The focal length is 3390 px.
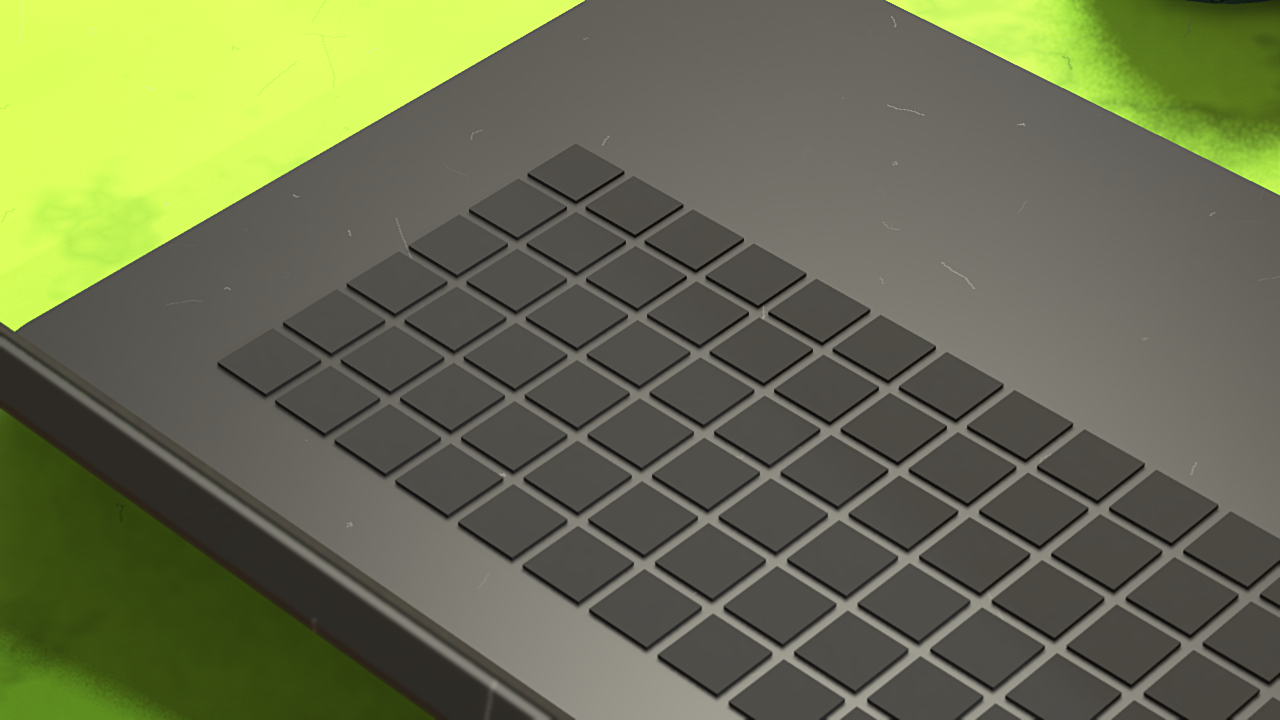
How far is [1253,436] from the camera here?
0.718 m

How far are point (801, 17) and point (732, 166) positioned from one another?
65 millimetres

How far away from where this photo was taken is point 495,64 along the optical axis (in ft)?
2.720

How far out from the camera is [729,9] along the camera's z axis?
33.32 inches

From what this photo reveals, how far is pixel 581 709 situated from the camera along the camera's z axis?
0.658 metres

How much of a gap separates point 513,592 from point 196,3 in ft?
0.824

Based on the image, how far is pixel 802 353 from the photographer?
2.427 feet

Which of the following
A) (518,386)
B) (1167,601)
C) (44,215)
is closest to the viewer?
(1167,601)

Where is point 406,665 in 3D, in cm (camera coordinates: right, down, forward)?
(-2.9, 3.8, 41.9)

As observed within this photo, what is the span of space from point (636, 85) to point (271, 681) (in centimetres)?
20.5

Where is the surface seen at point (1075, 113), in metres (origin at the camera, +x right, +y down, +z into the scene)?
(0.104, -0.059, 0.810)

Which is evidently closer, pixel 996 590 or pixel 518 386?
pixel 996 590

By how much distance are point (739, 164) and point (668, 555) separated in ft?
0.449

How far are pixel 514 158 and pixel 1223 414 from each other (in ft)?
0.595

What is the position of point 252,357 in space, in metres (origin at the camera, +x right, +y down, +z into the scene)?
(-0.085, -0.001, 0.741)

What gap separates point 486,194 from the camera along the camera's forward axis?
788 mm

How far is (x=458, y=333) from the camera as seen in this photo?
0.747m

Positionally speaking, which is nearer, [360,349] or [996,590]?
[996,590]

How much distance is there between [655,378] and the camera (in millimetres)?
736

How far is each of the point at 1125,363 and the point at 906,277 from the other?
0.181ft

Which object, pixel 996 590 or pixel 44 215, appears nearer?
pixel 996 590

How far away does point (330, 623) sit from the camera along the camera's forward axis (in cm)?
42.6

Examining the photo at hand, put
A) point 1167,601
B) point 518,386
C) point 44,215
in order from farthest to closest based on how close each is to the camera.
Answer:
1. point 44,215
2. point 518,386
3. point 1167,601
